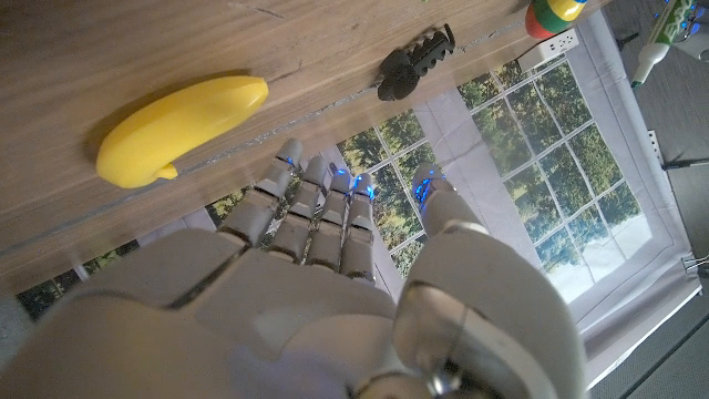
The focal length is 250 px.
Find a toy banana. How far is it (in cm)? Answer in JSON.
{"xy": [178, 124], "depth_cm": 16.8}
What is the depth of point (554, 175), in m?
0.726
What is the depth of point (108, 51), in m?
0.125
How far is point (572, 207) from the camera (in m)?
0.731
